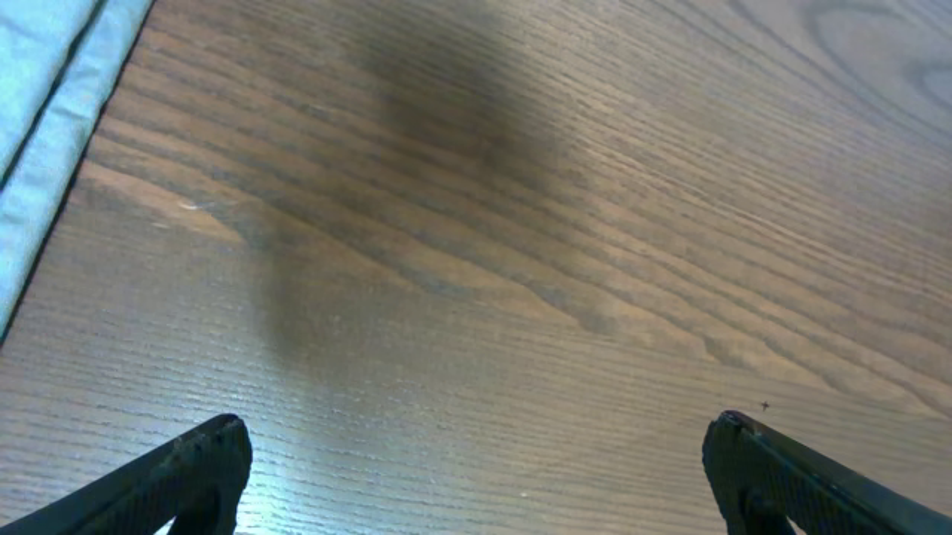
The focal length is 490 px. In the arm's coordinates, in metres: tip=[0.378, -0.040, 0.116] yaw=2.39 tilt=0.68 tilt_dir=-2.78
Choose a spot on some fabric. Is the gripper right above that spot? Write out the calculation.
Fabric: pixel (67, 39)
Spot straight below the gripper: (382, 382)
Gap right in the picture ≈ -0.124 m
Gap up in the picture ≈ 0.129 m
Picture right, in the arm's axes = (cos(yaw), sin(yaw)) = (cos(2.39), sin(2.39)) = (-0.731, 0.683)
Picture up, in the arm's axes = (-sin(yaw), cos(yaw)) = (-0.683, -0.731)
Move = gap right × picture right + gap up × picture up = -0.124 × (-0.731, 0.683) + 0.129 × (-0.683, -0.731) = (0.003, -0.179) m
New position = tip + move = (0.378, -0.040) + (0.003, -0.179) = (0.381, -0.219) m
Distance to move = √(0.003² + (-0.179)²) = 0.179 m
Lined up (within 0.02 m)? 0.179 ≥ 0.02, so no
